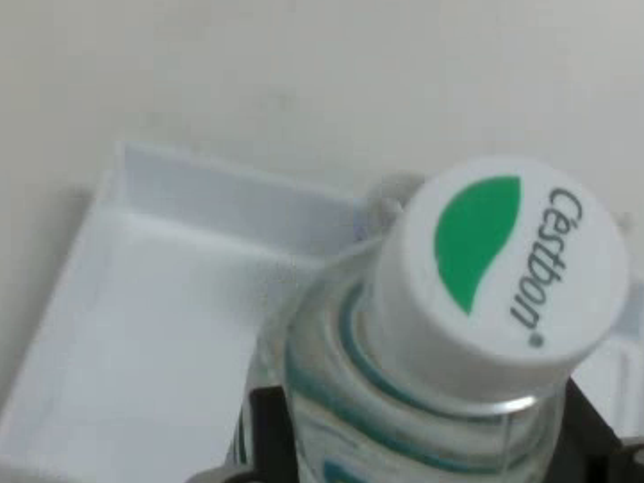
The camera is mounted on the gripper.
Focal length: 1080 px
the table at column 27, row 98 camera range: 68.7 centimeters
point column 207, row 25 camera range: 73.5 centimeters
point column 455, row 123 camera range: 71.8 centimeters
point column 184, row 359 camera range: 60.7 centimeters
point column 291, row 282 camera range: 63.7 centimeters
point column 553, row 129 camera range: 72.6 centimeters
